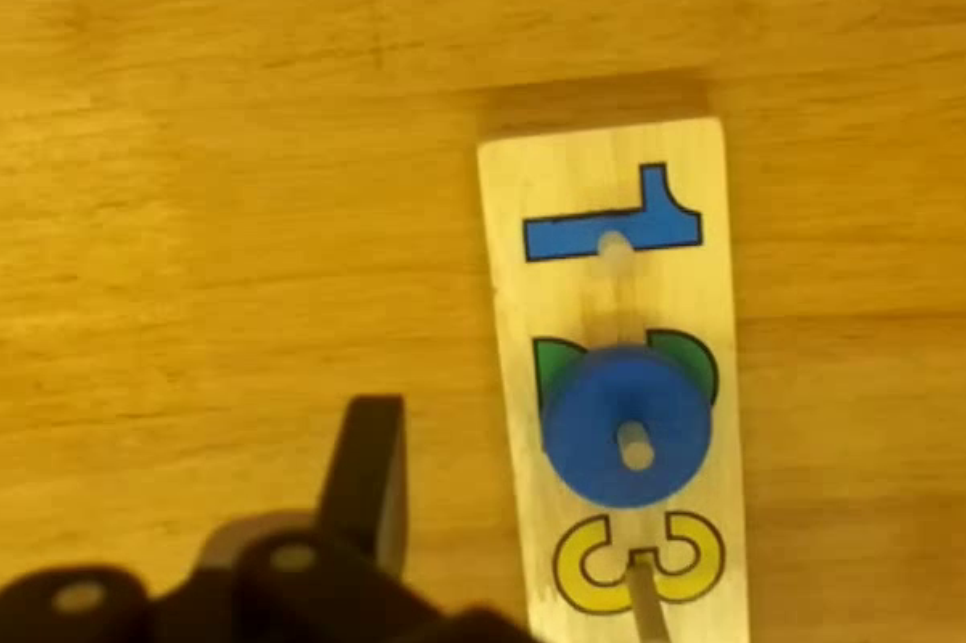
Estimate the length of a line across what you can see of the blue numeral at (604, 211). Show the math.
True span ~ 3.3 cm
Opposite edges: (525, 219), (679, 204)
Apparent span = sqrt((679 - 525)**2 + (219 - 204)**2) = 155 px
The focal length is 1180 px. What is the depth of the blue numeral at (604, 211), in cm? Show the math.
Distance = focal length * true span / apparent span = 1180 * 3.3 / 155 = 25.1 cm
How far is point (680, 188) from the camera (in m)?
0.248
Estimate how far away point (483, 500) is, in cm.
27.8
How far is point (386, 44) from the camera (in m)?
0.246
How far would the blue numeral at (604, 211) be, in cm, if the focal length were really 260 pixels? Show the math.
Distance = focal length * true span / apparent span = 260 * 3.3 / 155 = 5.5 cm
